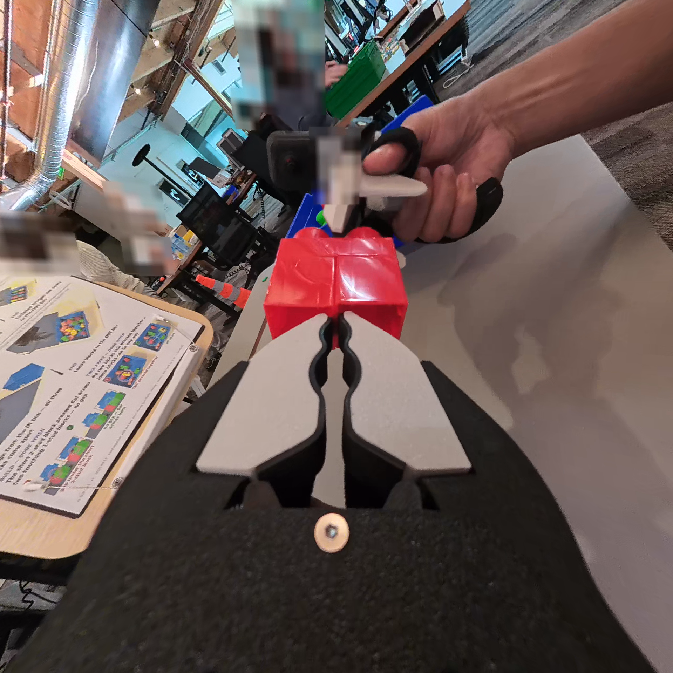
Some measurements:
Q1. How far is pixel x=42, y=296 from where the picture was taken?
Options: 10.2 cm | 42.6 cm | 20.9 cm | 86.7 cm
A1. 42.6 cm

Q2. Please report the distance between the lens and pixel x=451, y=21.
Options: 110.2 cm | 179.3 cm
A2. 110.2 cm

Q3. depth from camera for pixel x=512, y=378
Options: 23.3 cm | 60.0 cm | 37.4 cm
A3. 23.3 cm

